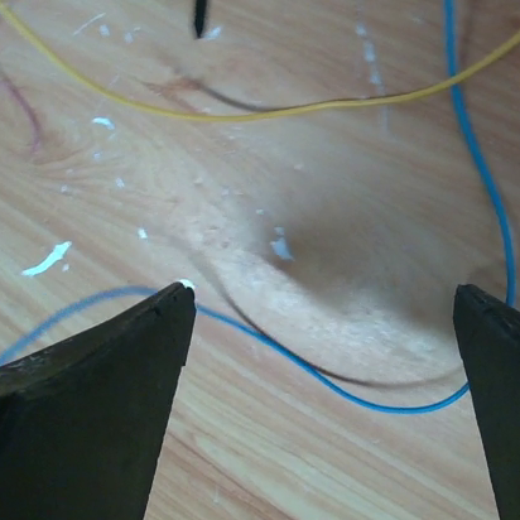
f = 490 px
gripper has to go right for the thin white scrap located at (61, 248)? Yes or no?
no
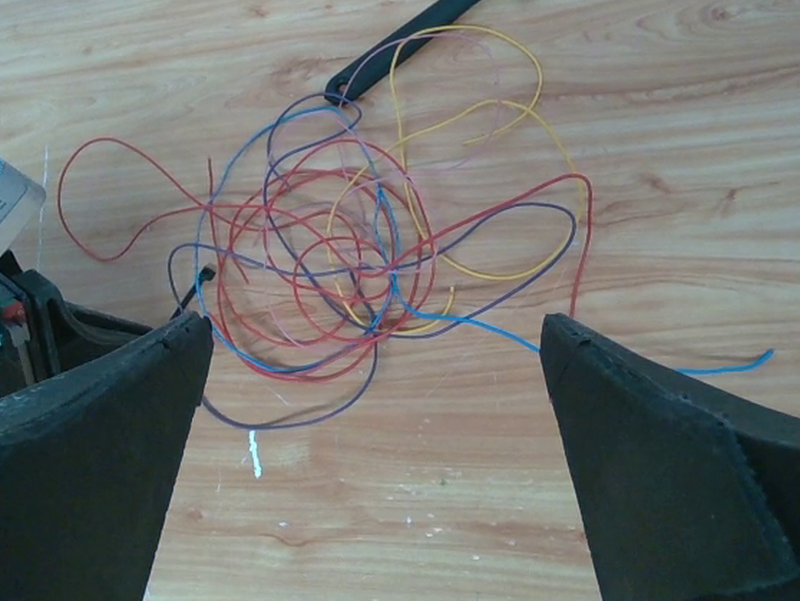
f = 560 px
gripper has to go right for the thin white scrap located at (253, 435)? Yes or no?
no
